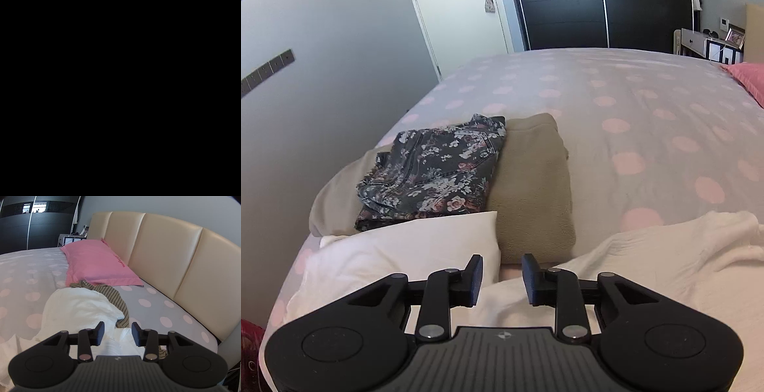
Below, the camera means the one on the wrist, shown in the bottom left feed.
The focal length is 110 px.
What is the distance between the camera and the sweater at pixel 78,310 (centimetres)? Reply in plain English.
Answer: The camera sees the sweater at pixel 78,310 at a depth of 30.6 cm.
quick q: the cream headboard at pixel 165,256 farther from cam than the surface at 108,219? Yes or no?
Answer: no
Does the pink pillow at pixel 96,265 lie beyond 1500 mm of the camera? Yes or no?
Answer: no
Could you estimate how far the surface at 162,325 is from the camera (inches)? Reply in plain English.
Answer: Along the camera's viewing axis, the surface at 162,325 is 17.8 in out.
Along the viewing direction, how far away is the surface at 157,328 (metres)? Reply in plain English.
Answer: From the lens, the surface at 157,328 is about 0.428 m away.
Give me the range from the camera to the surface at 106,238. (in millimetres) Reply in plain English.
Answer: The surface at 106,238 appears at a camera distance of 1076 mm.
